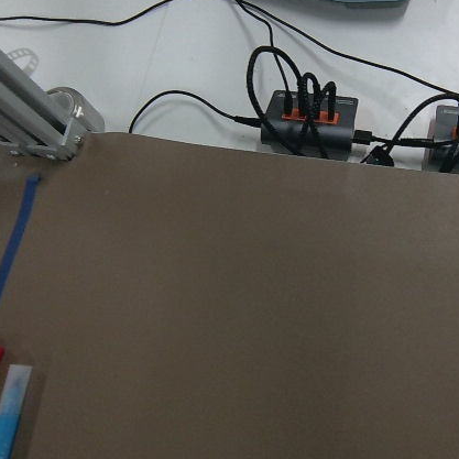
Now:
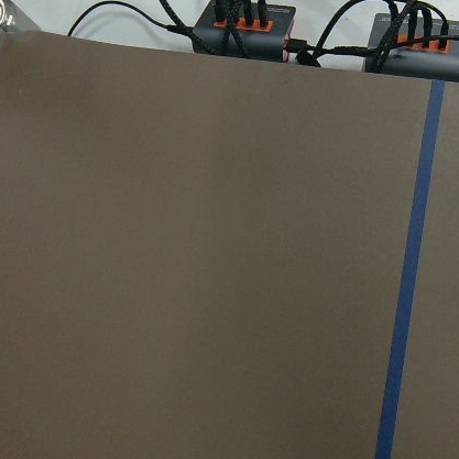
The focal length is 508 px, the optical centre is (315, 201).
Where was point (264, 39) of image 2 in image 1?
[332, 131]
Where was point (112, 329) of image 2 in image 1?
[213, 440]
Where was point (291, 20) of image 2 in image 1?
[354, 111]
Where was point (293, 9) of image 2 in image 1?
[355, 100]
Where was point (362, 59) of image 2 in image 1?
[426, 150]
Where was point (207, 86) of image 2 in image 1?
[295, 188]
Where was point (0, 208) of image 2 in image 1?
[91, 313]
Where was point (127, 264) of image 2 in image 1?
[224, 371]
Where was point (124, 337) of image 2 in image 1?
[226, 448]
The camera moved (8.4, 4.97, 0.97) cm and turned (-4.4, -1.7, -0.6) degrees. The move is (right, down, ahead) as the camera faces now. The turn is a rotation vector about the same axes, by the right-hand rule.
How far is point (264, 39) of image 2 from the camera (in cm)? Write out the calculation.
Same point in image 1: (332, 131)
Lens distortion: small
Corrected for the turn = (332, 131) rotated by (4.4, 1.7, 0.6) degrees = (348, 91)
Parallax in x = 348 - 264 = 84 px
Pixels from centre = 348 - 315 = 33 px
Depth = (focal length * move right - pixels from centre * move ahead) / parallax = (508 * 8.4 - 33 * 0.97) / 84 = (4267.2 - 32.01) / 84 = 4235.19 / 84 = 50.4 cm
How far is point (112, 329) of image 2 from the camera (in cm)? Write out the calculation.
Same point in image 1: (213, 440)
Lens distortion: small
Corrected for the turn = (213, 440) rotated by (4.4, 1.7, 0.6) degrees = (229, 392)
Parallax in x = 229 - 112 = 117 px
Pixels from centre = 229 - 315 = -86 px
Depth = (focal length * move right - pixels from centre * move ahead) / parallax = (508 * 8.4 - (-86) * 0.97) / 117 = (4267.2 - (-83.42)) / 117 = 4350.62 / 117 = 37.2 cm
